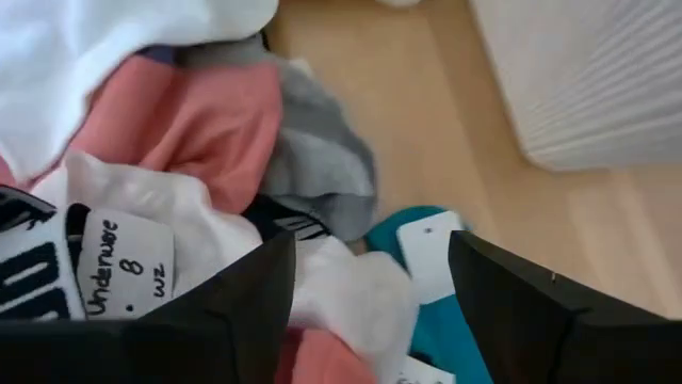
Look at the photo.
Prompt: Which side of the image, left or right, is farther from the white garment located at <67, 37>?
Response: Right

Prompt: In the picture, is moving to the white garment located at <67, 37> from the centre a move away from or towards the left edge?
Response: Towards

